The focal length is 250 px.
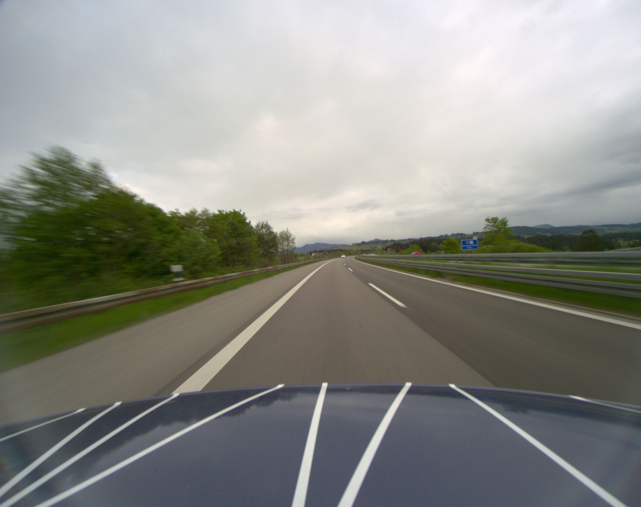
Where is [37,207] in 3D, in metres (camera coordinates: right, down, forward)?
(-15.46, -2.51, 13.90)

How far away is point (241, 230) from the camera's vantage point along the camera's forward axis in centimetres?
3324

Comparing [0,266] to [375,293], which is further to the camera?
[0,266]

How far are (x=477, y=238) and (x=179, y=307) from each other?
56.5 meters

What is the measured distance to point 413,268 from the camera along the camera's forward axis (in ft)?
67.5

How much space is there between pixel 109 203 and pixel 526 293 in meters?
19.5

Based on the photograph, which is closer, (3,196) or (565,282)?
(565,282)

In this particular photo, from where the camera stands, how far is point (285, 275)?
886 inches

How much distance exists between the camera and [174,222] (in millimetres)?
20699

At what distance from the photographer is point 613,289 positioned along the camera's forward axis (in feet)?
20.1

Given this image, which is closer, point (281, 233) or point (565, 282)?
point (565, 282)

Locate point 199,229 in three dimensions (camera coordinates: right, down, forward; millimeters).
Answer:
(-11883, -2335, 24651)

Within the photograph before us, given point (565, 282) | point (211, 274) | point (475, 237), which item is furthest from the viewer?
point (475, 237)

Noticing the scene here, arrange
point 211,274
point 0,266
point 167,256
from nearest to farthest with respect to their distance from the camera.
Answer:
point 0,266, point 167,256, point 211,274

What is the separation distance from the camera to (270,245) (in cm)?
5203

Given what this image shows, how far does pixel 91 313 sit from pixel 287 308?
4.72 m

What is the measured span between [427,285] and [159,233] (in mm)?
19579

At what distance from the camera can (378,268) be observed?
98.3ft

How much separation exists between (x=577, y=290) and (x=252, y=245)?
107 ft

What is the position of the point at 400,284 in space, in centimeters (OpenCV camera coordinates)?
(442, 173, 1355)

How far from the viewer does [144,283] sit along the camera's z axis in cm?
1616

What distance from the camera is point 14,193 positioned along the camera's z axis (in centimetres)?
1246

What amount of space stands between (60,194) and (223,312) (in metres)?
11.6
